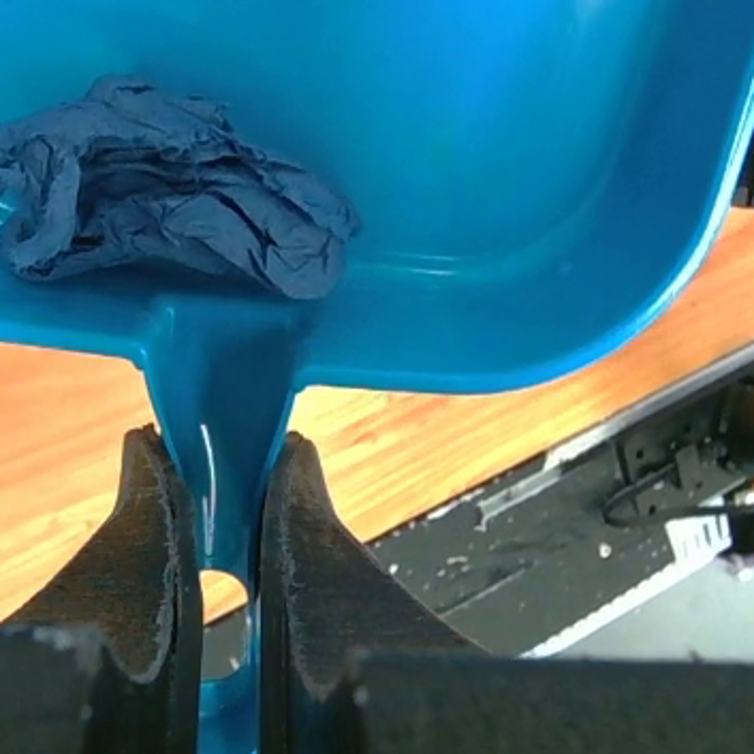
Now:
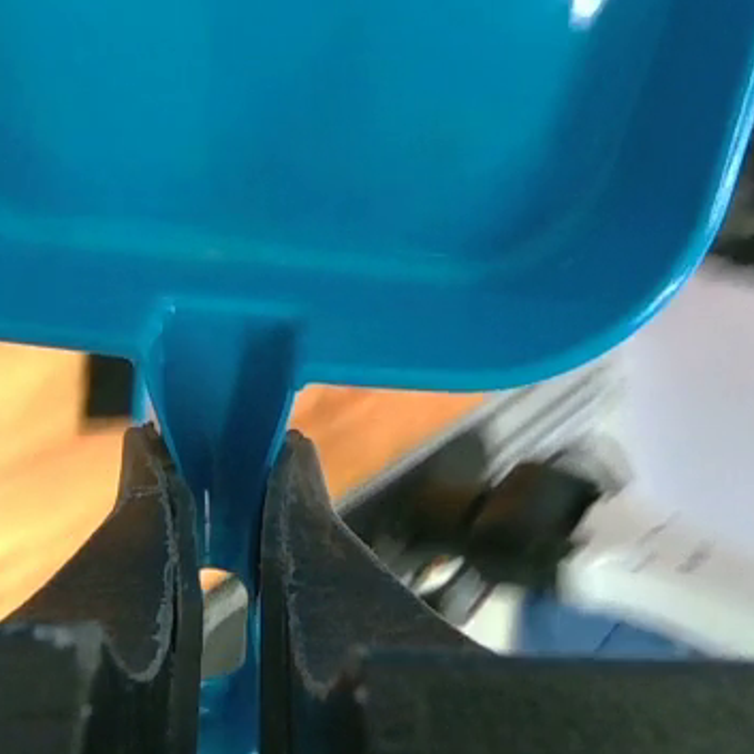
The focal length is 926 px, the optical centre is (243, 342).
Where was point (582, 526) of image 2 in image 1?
out of view
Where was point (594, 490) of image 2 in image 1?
out of view
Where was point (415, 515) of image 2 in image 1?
[733, 425]
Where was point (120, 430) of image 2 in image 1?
hidden
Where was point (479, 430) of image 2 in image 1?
out of view
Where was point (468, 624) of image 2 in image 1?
out of view
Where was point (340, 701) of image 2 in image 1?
on the gripper
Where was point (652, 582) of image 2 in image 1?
out of view
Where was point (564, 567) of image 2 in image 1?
out of view
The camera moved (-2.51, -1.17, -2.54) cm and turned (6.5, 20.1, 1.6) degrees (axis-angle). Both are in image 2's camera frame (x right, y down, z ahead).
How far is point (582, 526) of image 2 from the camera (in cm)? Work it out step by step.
In image 1: out of view, so can't triangulate
Estimated depth ≈ 57.9 cm
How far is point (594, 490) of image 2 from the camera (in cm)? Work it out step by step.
In image 1: out of view, so can't triangulate
Estimated depth ≈ 59.8 cm
